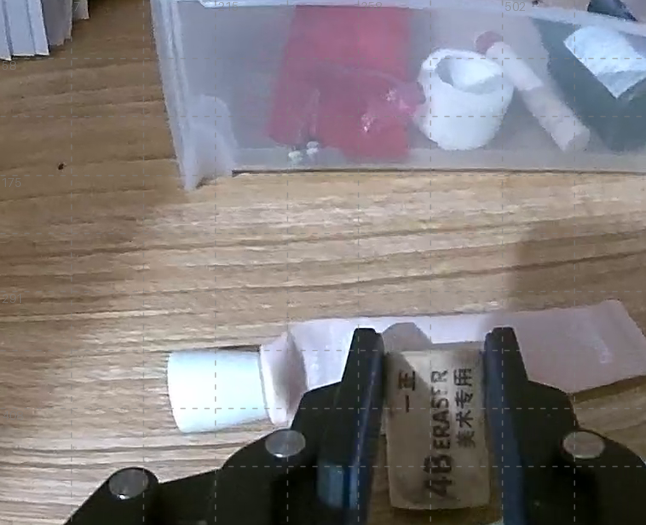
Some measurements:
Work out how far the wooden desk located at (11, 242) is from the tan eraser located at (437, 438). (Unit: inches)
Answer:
~6.4 in.
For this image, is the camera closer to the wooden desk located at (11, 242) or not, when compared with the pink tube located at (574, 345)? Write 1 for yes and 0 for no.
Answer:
0
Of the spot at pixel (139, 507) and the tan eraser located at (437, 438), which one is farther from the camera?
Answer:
The tan eraser located at (437, 438).
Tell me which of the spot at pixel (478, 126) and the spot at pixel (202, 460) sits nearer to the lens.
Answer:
The spot at pixel (202, 460).
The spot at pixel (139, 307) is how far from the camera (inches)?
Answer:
~6.3 in.
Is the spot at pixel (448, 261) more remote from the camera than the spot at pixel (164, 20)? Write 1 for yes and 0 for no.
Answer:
1
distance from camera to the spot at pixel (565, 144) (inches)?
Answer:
~7.3 in.
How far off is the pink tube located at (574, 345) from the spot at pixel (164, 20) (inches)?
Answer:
~6.2 in.
